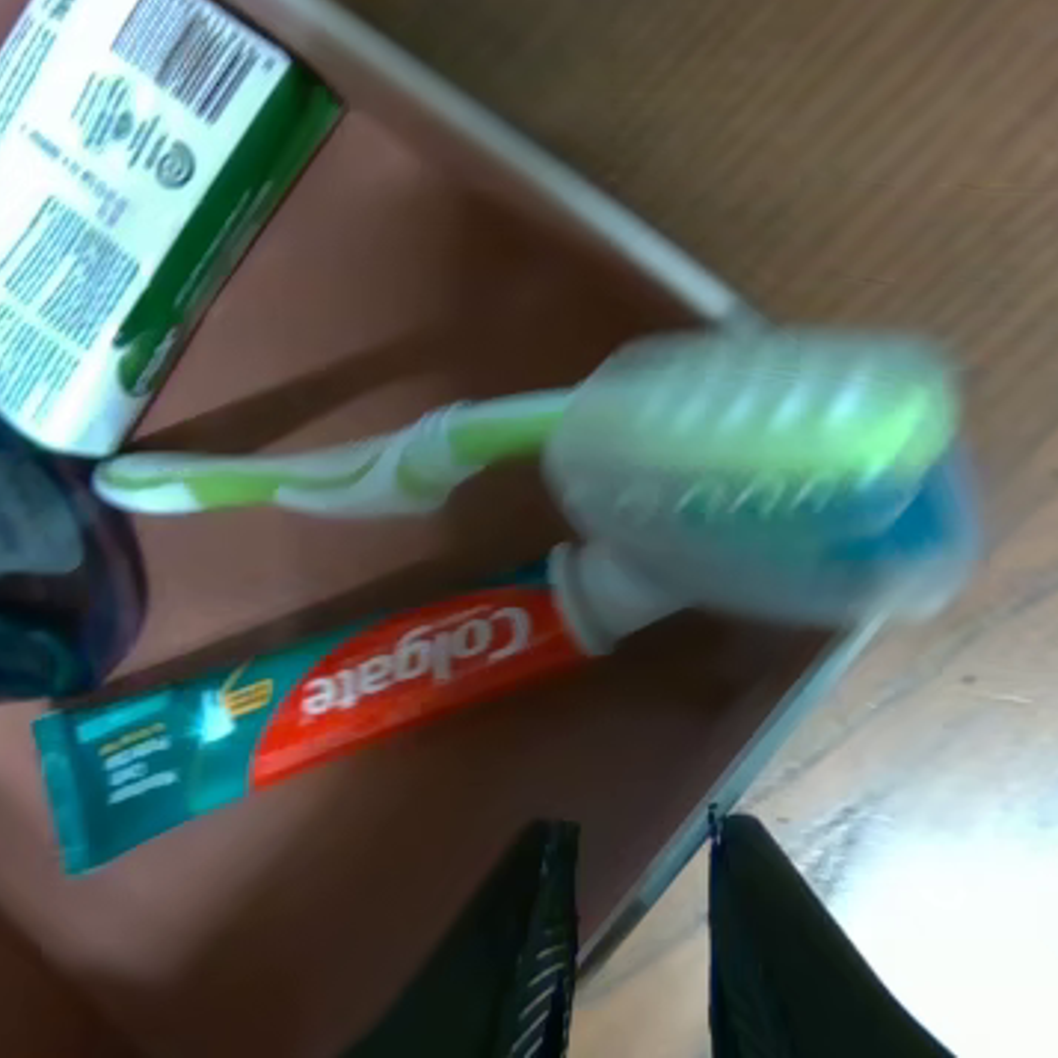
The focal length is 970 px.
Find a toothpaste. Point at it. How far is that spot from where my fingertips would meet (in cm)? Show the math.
Where the fingertips would meet: at (607, 867), depth ≈ 9.5 cm
Toothpaste: at (158, 757), depth ≈ 19.0 cm
Ahead = object depth − fingertip depth = 19.0 − 9.5 = 9.5 cm
Right of the fingertips ≈ -9.0 cm
Down from the fingertips ≈ 1.2 cm
Straight-line distance = √(ahead² + right² + down²) = √(9.5² + (-9.0)² + 1.2²) = 13.1 cm
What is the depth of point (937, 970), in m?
0.18
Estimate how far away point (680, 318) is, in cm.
18.1
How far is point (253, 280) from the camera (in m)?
0.20
